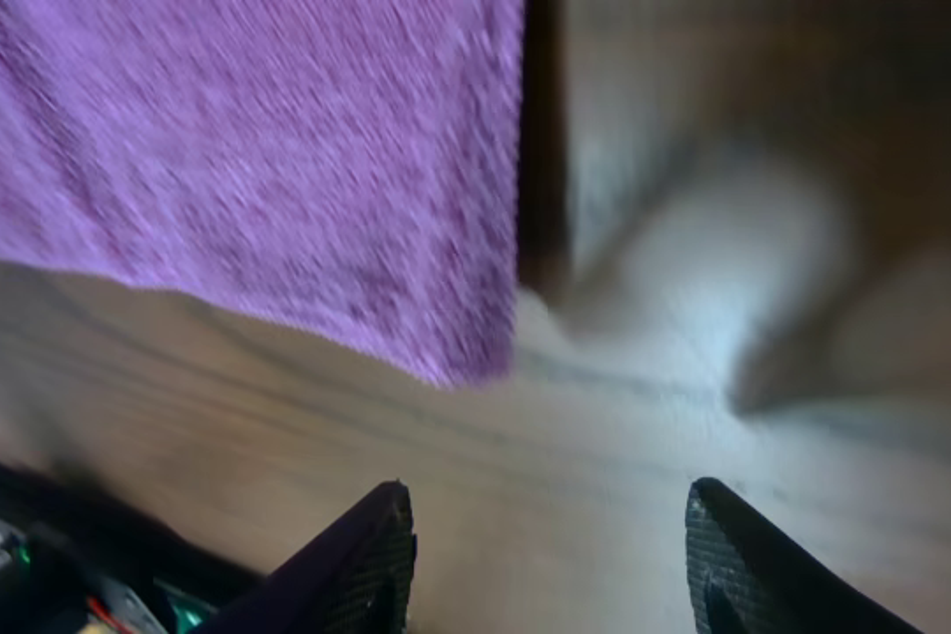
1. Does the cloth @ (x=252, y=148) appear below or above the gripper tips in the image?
above
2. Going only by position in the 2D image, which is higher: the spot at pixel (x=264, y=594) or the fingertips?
the fingertips
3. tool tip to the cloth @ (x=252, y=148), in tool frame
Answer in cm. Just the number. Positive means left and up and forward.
[+6.1, +5.3, +5.0]
